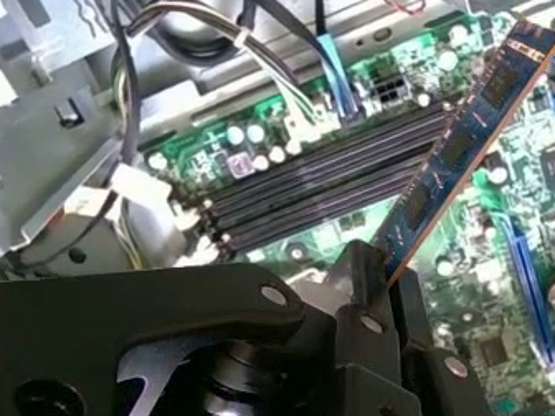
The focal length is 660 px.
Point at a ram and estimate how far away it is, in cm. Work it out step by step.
Location: (456, 157)
Edge pixels: (387, 255), (543, 28)
Apparent size = sqrt((543 - 387)**2 + (255 - 28)**2) = 275 px
Real size ~ 5.9 cm
Depth = focal length * real size / apparent size = 660 * 5.9 / 275 = 14.2 cm
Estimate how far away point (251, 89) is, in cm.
31.9
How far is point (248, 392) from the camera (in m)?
0.110
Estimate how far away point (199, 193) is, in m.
0.334
